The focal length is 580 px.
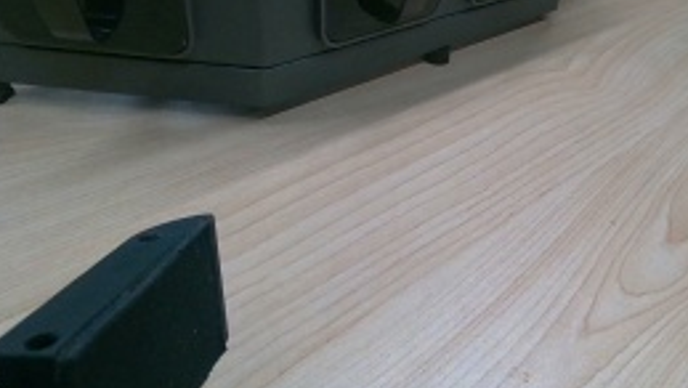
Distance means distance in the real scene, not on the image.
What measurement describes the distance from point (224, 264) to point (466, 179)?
4.47 inches

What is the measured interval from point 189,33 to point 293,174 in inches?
3.00

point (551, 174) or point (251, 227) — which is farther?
point (551, 174)

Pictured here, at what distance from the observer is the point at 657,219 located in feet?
0.795

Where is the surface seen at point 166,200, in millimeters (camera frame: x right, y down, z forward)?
(-71, 3, 246)

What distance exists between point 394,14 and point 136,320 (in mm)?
248

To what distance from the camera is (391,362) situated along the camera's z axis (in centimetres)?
18.3

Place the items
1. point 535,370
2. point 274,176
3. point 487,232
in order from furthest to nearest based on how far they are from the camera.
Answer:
point 274,176 > point 487,232 > point 535,370

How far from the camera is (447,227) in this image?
236 mm

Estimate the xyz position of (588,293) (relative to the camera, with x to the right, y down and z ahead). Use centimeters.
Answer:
(9.2, 3.8, 20.7)

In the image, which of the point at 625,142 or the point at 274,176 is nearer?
the point at 274,176

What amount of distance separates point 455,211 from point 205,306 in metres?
0.167

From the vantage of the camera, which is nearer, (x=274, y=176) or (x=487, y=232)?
(x=487, y=232)

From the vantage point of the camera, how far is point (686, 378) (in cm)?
17.6

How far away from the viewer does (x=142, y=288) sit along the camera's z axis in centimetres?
7.6

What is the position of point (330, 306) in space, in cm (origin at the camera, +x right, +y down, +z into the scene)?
(-0.4, 3.9, 20.2)

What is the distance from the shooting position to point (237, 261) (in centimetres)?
21.9

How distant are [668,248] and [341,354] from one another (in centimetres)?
14.6

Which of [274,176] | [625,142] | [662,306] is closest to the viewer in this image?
[662,306]

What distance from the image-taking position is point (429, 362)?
0.183 meters

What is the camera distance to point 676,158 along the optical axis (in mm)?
282

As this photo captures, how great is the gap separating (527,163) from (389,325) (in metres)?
0.124

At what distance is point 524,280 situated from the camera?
0.212 meters
